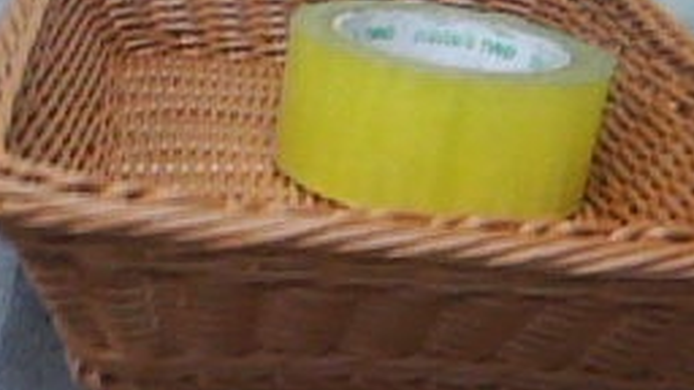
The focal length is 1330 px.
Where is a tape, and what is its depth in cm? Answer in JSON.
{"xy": [426, 106], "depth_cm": 40.9}
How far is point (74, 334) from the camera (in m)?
0.327
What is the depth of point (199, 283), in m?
0.303
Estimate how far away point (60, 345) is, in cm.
36.3
